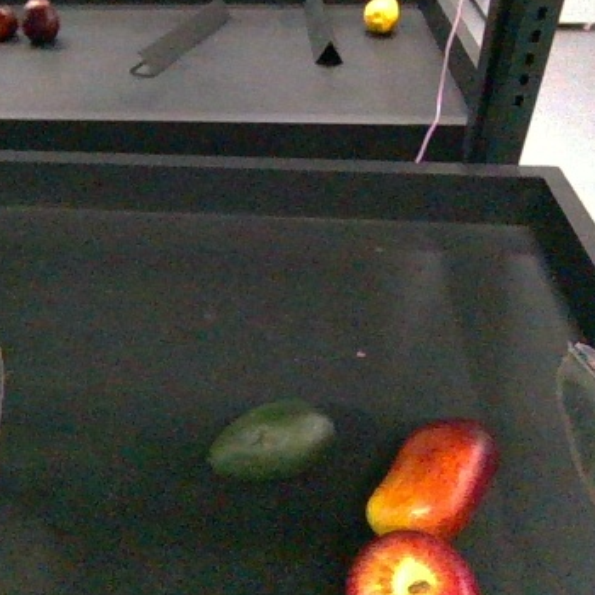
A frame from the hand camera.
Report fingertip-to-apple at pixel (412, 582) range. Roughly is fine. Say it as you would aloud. Three hundred sixty-nine millimetres.
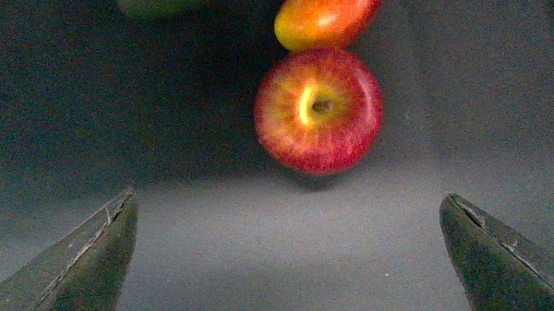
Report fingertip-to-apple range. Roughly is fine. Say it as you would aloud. One hundred fourteen millimetres.
